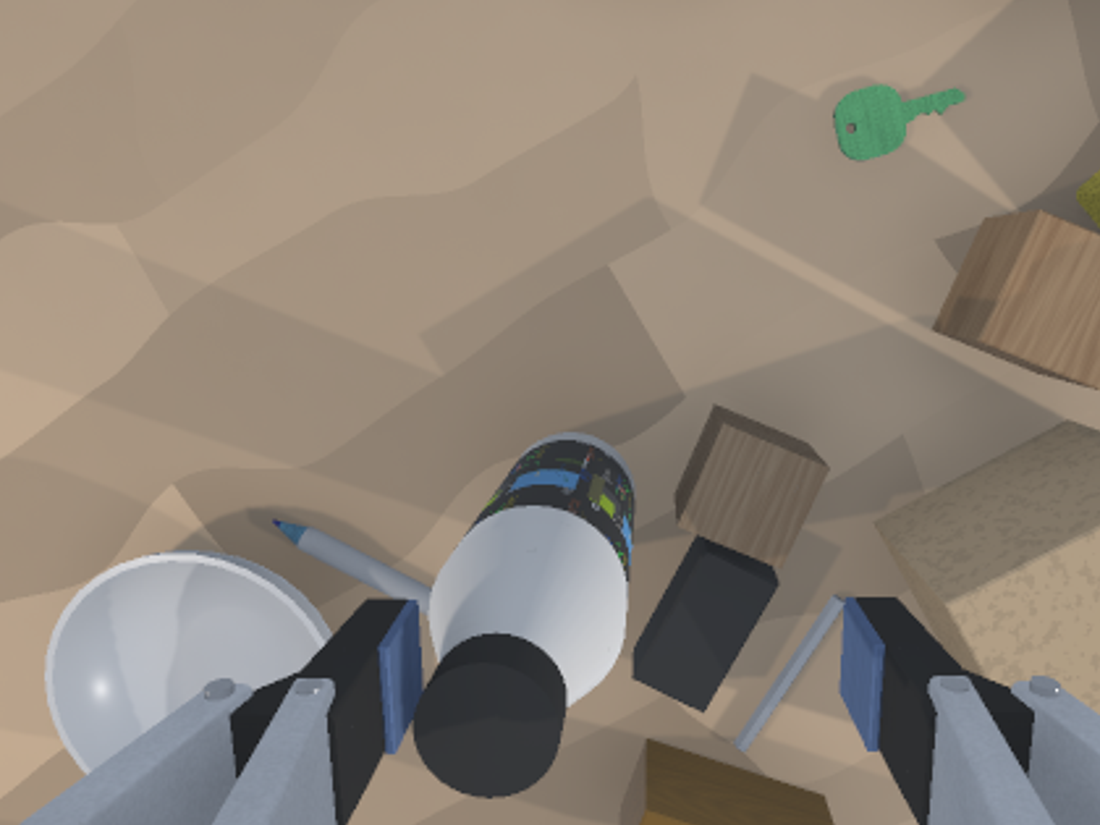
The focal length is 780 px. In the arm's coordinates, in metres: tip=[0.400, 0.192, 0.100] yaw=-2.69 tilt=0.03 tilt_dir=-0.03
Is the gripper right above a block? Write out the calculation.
Block: pixel (703, 622)
Where the gripper would land: (641, 472)
Error right in the picture ≈ 0.024 m
Error up in the picture ≈ -0.053 m
Picture right, in the arm's axes = (cos(yaw), sin(yaw)) = (cos(-2.69), sin(-2.69)) = (-0.900, -0.436)
Picture up, in the arm's axes = (-sin(yaw), cos(yaw)) = (0.436, -0.900)
Move = error right × picture right + error up × picture up = 0.024 × (-0.900, -0.436) + (-0.053) × (0.436, -0.900) = (-0.045, 0.037) m
New position = tip + move = (0.400, 0.192) + (-0.045, 0.037) = (0.355, 0.229) m
Length of the move = √((-0.045)² + 0.037²) = 0.058 m
Lined up (within 0.02 m)? 0.058 ≥ 0.02, so no
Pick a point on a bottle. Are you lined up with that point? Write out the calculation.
Bottle: pixel (527, 616)
Where the gripper would land: (641, 472)
Error right in the picture ≈ -0.023 m
Error up in the picture ≈ 0.005 m (measured in the arm's xy plane; from this camera angle, the point appears below the landing spot)
Picture right, in the arm's axes = (cos(yaw), sin(yaw)) = (cos(-2.69), sin(-2.69)) = (-0.900, -0.436)
Picture up, in the arm's axes = (-sin(yaw), cos(yaw)) = (0.436, -0.900)
Move = error right × picture right + error up × picture up = -0.023 × (-0.900, -0.436) + 0.005 × (0.436, -0.900) = (0.023, 0.006) m
New position = tip + move = (0.400, 0.192) + (0.023, 0.006) = (0.423, 0.198) m
Length of the move = √(0.023² + 0.006²) = 0.024 m
Lined up (within 0.02 m)? 0.024 ≥ 0.02, so no
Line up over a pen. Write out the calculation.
Pen: pixel (357, 564)
Where the gripper would land: (641, 472)
Error right in the picture ≈ -0.116 m
Error up in the picture ≈ -0.037 m
Picture right, in the arm's axes = (cos(yaw), sin(yaw)) = (cos(-2.69), sin(-2.69)) = (-0.900, -0.436)
Picture up, in the arm's axes = (-sin(yaw), cos(yaw)) = (0.436, -0.900)
Move = error right × picture right + error up × picture up = -0.116 × (-0.900, -0.436) + (-0.037) × (0.436, -0.900) = (0.088, 0.084) m
New position = tip + move = (0.400, 0.192) + (0.088, 0.084) = (0.488, 0.276) m
Length of the move = √(0.088² + 0.084²) = 0.122 m
Lined up already (within 0.02 m)? 0.122 ≥ 0.02, so no
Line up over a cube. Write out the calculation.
Cube: pixel (747, 485)
Where the gripper would land: (641, 472)
Error right in the picture ≈ 0.038 m
Error up in the picture ≈ 0.006 m
Picture right, in the arm's axes = (cos(yaw), sin(yaw)) = (cos(-2.69), sin(-2.69)) = (-0.900, -0.436)
Picture up, in the arm's axes = (-sin(yaw), cos(yaw)) = (0.436, -0.900)
Move = error right × picture right + error up × picture up = 0.038 × (-0.900, -0.436) + 0.006 × (0.436, -0.900) = (-0.032, -0.022) m
New position = tip + move = (0.400, 0.192) + (-0.032, -0.022) = (0.368, 0.170) m
Length of the move = √((-0.032)² + (-0.022)²) = 0.039 m
Lined up already (within 0.02 m)? 0.039 ≥ 0.02, so no
